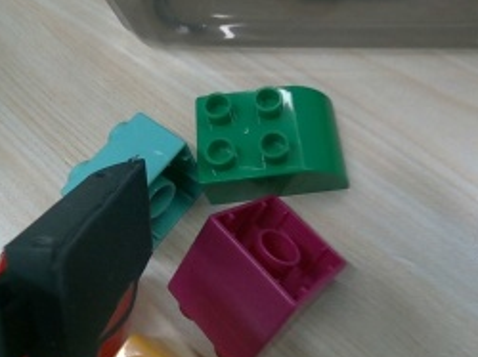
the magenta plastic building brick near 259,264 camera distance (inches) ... 4.0
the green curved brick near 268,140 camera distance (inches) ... 5.0
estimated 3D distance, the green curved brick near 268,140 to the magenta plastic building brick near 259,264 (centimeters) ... 4.1
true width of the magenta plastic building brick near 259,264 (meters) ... 0.042
